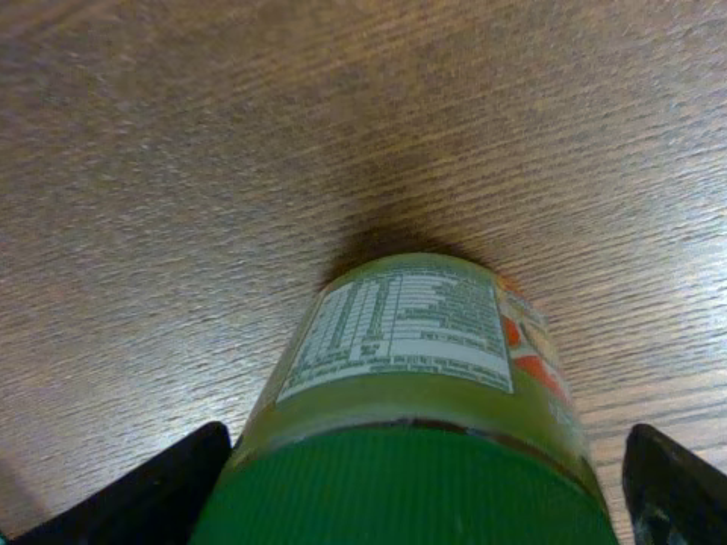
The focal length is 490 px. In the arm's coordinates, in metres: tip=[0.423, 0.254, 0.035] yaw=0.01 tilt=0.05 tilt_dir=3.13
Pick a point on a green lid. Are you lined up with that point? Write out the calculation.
Green lid: at (371, 485)
Where the gripper would land: (430, 340)
Error right in the image: about -0.005 m
Error up in the image: about 0.023 m (as if seen from straight overhead; perspective puts the point's pixel below the landing spot)
Image right, in the arm's axes = (cos(yaw), sin(yaw)) = (cos(0.01), sin(0.01)) = (1.000, 0.010)
Image up, in the arm's axes = (-sin(yaw), cos(yaw)) = (-0.010, 1.000)
Move = error right * image right + error up * image up = -0.005 * (1.000, 0.010) + 0.023 * (-0.010, 1.000) = (-0.005, 0.023) m
Goal = tip + move = (0.423, 0.254) + (-0.005, 0.023) = (0.418, 0.277) m
Length of the move = sqrt((-0.005)^2 + 0.023^2) = 0.024 m
Lined up (within 0.02 m)? 0.024 >= 0.02, so no
